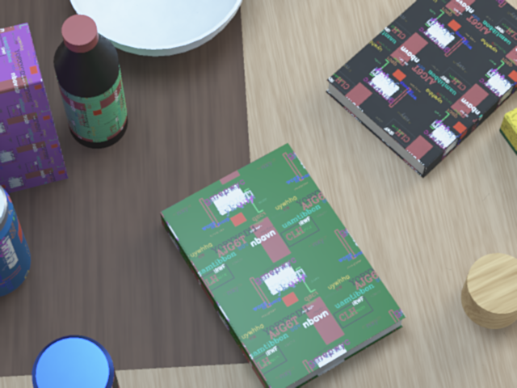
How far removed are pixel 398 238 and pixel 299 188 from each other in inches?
4.07

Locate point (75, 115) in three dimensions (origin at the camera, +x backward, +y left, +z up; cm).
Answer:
(-132.3, 16.6, 7.2)

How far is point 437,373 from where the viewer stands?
1294mm

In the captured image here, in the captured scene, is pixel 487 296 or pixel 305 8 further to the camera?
pixel 305 8

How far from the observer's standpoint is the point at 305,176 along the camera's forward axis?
133.9 cm

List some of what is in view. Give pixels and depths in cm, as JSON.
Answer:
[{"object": "cylinder", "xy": [491, 291], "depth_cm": 128.1}]

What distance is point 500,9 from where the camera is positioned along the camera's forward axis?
1417 millimetres

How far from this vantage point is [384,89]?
1.380m

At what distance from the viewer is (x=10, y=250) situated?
1249 mm

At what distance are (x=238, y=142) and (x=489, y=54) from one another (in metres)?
0.255

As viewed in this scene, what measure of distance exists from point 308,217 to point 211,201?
0.090 metres

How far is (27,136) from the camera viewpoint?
1269 millimetres

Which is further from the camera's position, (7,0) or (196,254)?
(7,0)

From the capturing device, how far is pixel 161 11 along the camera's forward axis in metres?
1.436

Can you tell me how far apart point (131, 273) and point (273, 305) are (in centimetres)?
13.8

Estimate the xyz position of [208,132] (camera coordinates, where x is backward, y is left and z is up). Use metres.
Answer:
(-1.388, 0.047, 0.059)

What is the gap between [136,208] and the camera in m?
1.355
